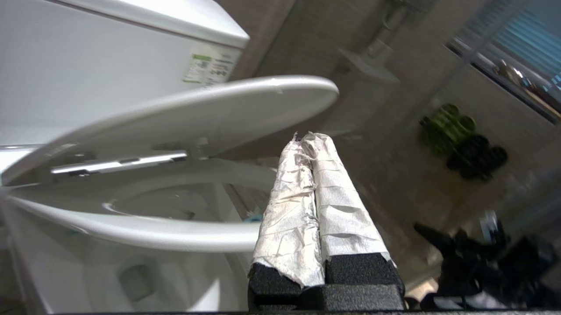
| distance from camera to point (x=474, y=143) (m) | 1.25 |
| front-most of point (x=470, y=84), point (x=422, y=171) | point (x=470, y=84) |
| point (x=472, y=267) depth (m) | 0.54 |
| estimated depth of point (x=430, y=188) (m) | 1.41 |
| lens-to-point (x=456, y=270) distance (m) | 0.56 |
